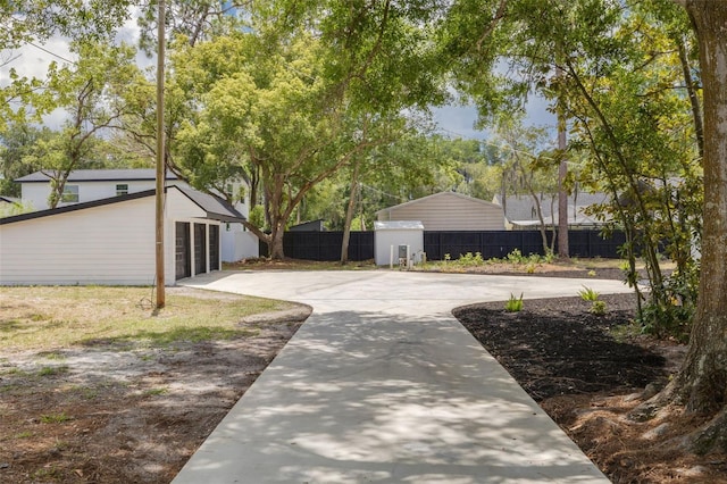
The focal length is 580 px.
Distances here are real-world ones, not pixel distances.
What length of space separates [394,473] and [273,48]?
405 inches

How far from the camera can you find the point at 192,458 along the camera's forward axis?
4000 millimetres

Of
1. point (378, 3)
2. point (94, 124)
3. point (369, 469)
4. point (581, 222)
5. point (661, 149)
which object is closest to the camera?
point (369, 469)

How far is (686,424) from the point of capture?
4129mm

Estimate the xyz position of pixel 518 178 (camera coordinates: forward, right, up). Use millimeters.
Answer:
(39594, 10569, 4297)

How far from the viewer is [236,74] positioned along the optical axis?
2358 cm

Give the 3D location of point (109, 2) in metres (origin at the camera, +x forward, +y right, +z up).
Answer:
(9.12, -3.99, 3.76)

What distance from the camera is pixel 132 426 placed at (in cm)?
471

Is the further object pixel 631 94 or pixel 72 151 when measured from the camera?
pixel 72 151

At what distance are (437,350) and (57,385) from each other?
452 centimetres

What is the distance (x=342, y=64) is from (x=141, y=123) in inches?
649

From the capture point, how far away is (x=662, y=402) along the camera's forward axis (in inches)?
180

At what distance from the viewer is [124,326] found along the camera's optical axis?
997cm

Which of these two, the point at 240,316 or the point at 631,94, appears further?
the point at 240,316

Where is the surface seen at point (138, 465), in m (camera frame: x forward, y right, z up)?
(3.92, -1.52, -1.51)

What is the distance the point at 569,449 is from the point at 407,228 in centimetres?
2283

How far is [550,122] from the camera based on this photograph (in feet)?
92.5

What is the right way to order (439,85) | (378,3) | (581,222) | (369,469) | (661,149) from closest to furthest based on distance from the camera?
(369,469) < (661,149) < (378,3) < (439,85) < (581,222)

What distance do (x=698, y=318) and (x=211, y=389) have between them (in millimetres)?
4510

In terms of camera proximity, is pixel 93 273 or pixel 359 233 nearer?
pixel 93 273

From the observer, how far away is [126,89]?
23.1 metres

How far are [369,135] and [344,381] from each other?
19082 millimetres

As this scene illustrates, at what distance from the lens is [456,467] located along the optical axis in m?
3.80
